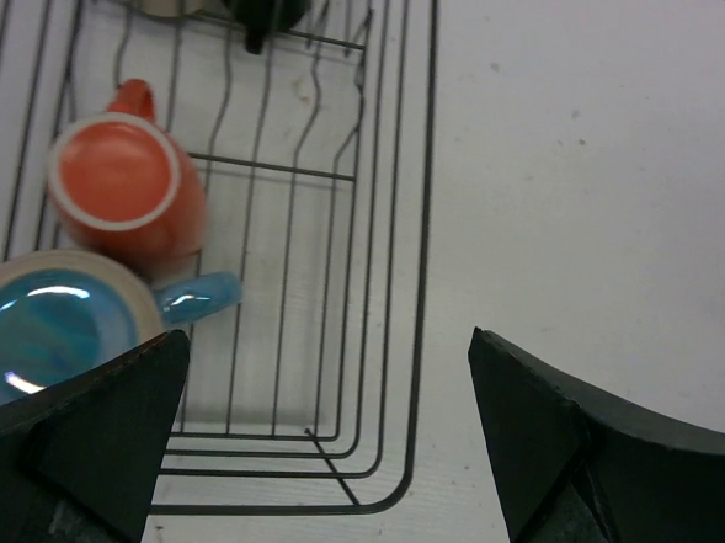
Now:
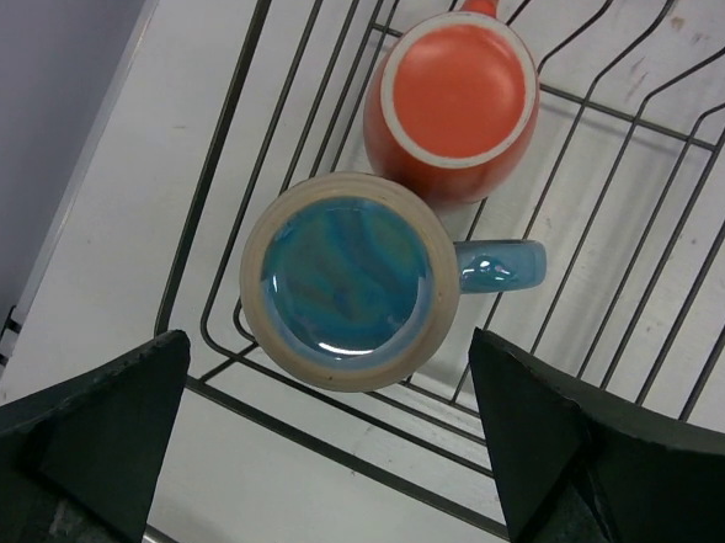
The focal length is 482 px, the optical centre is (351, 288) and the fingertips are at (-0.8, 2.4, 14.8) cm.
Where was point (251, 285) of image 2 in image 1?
out of view
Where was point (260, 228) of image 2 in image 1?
out of view
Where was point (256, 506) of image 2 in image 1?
out of view
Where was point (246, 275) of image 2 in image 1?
out of view
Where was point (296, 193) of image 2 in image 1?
out of view
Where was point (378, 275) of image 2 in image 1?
[86, 328]
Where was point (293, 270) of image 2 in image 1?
[3, 346]
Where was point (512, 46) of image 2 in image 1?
[145, 129]
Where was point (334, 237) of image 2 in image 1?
[35, 307]
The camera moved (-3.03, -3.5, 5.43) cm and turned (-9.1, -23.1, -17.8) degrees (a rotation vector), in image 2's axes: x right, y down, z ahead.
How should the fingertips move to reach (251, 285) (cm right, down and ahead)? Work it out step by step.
In image 1: out of view, so can't triangulate
Depth by eye ≈ 18.2 cm
Right of the camera = (x - centre x) × depth / focal length = (251 - 351) × 18.2 / 482 = -3.8 cm
Down from the camera = (y - centre y) × depth / focal length = (285 - 288) × 18.2 / 482 = -0.1 cm
From the fingertips = (right, down, depth) - fingertips = (-3.8, -0.1, 18.2) - (-0.8, 2.4, 14.8) = (-3.0, -2.5, 3.4) cm
Is that point where the fingertips would close? no
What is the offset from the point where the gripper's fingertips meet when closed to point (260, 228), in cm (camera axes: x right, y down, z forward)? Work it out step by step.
In image 1: out of view, so can't triangulate
Depth by eye ≈ 18.1 cm
Right of the camera = (x - centre x) × depth / focal length = (260 - 351) × 18.1 / 482 = -3.4 cm
Down from the camera = (y - centre y) × depth / focal length = (228 - 288) × 18.1 / 482 = -2.3 cm
From the fingertips = (right, down, depth) - fingertips = (-3.4, -2.3, 18.1) - (-0.8, 2.4, 14.8) = (-2.6, -4.7, 3.3) cm
Is that point where the fingertips would close? no
